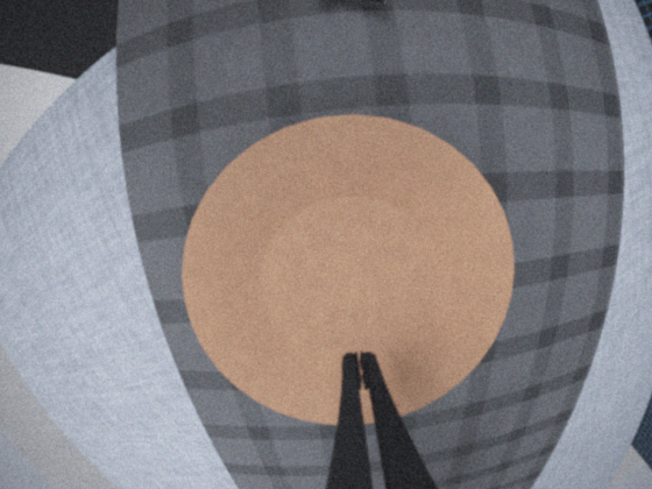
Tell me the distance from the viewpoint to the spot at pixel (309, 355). 18.7cm
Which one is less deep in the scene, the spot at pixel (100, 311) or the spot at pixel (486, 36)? the spot at pixel (486, 36)
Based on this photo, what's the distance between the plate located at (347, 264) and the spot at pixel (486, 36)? 16.1cm
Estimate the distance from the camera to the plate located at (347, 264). 17.1cm
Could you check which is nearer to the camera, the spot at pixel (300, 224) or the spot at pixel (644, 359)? the spot at pixel (300, 224)
